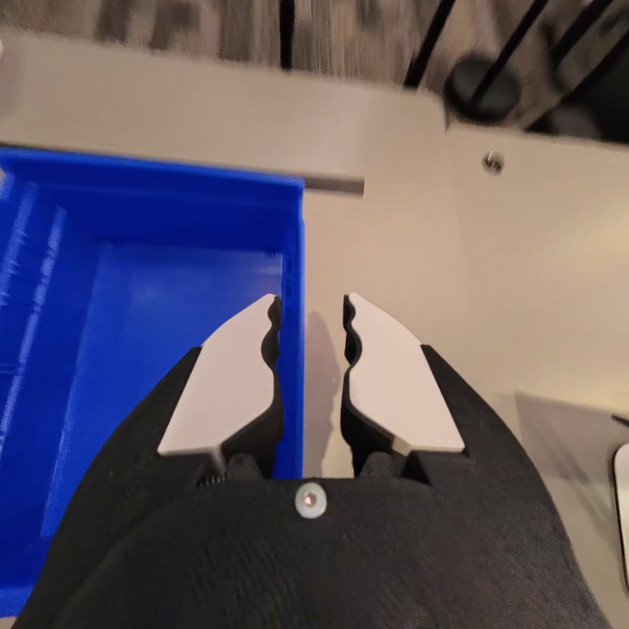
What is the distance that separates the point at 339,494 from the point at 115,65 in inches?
19.96

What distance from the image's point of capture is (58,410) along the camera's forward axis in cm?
22.5

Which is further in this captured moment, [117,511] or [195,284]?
[195,284]

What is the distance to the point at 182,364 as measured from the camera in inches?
3.44

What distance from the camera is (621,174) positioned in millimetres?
438

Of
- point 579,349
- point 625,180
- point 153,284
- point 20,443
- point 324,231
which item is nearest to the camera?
point 20,443

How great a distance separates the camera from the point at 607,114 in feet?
2.08

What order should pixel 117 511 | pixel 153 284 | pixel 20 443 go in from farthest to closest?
pixel 153 284 > pixel 20 443 > pixel 117 511

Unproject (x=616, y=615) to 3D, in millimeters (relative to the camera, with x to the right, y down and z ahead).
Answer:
(317, 316, 281)

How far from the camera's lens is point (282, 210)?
233mm

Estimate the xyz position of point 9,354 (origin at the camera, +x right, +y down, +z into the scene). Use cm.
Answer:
(-21.1, 2.7, 18.7)

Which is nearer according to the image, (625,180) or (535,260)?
(535,260)

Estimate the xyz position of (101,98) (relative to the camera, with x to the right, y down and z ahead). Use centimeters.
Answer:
(-25.2, -25.5, 31.8)

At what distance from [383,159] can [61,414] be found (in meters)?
0.44

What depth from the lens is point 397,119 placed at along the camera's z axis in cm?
36.9

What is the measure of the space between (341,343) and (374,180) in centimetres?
21.4

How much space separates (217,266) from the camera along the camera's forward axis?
0.938 feet

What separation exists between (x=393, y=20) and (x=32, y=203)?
82.75 inches

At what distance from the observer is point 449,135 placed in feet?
1.35

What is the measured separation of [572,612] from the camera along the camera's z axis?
0.04 metres

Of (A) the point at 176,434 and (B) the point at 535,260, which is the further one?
(B) the point at 535,260

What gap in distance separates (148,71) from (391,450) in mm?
487

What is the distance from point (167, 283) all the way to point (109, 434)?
5.74 inches
